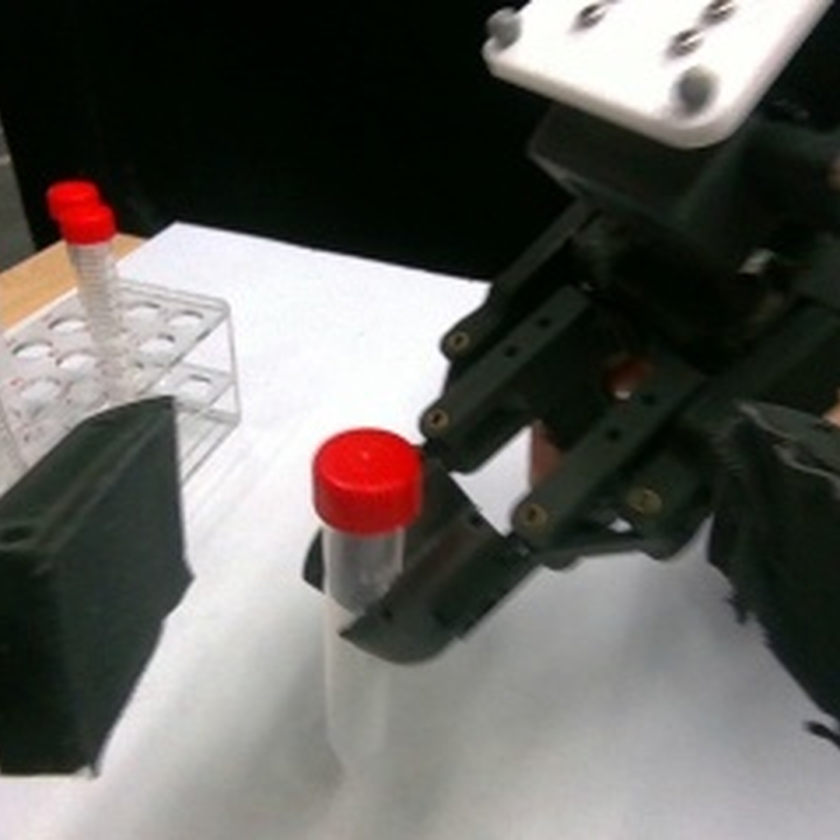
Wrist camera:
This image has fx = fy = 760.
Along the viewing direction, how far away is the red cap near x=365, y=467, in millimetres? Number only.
147
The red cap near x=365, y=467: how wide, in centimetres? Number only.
2.0
